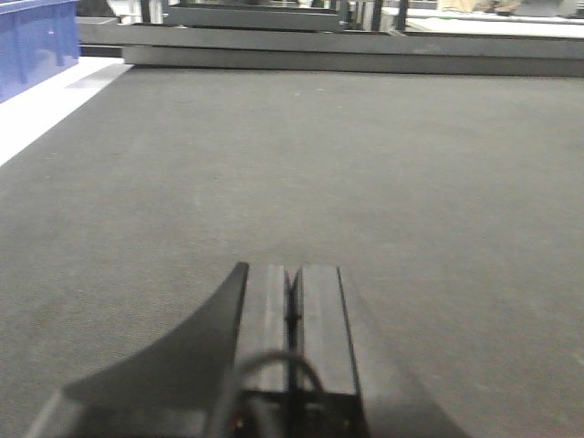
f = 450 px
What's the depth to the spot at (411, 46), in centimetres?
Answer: Roughly 110.2 cm from the viewpoint.
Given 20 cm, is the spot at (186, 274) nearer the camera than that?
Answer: no
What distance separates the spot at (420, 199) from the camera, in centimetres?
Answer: Somewhere near 46.9 cm.
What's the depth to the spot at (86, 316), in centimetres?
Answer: Roughly 29.3 cm.
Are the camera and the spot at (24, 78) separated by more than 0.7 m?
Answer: yes
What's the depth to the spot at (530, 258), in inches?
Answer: 14.7 in from the camera.
